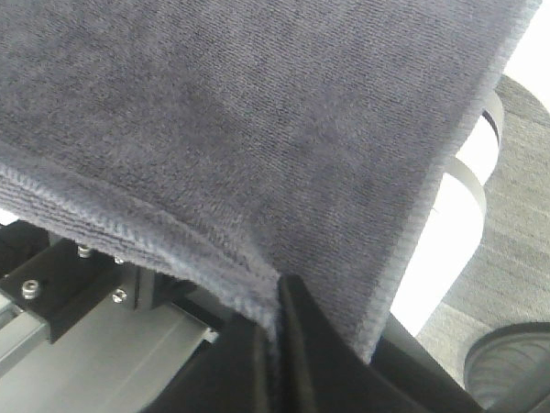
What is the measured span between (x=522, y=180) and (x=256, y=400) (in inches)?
42.09

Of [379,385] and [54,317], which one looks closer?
[379,385]

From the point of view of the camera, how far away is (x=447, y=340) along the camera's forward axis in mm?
1278

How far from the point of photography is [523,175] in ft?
3.233

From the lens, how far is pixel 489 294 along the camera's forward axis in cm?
115.3

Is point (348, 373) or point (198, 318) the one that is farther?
point (198, 318)

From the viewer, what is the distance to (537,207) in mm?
1009

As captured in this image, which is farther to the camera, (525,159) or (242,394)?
(525,159)

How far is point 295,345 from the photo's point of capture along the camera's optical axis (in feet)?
0.282

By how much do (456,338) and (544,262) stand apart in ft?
1.075

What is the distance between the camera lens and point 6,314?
0.832ft

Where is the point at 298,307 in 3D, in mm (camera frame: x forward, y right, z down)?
(99, 5, 22)

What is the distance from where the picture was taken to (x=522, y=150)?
0.961 meters

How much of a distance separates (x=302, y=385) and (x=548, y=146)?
1.038 m

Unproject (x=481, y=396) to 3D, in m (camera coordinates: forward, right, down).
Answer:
(1.305, 0.575, 0.528)

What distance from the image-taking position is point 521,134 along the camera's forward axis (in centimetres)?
94.4

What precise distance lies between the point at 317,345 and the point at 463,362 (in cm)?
137.8

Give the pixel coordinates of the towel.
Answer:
[238,107]
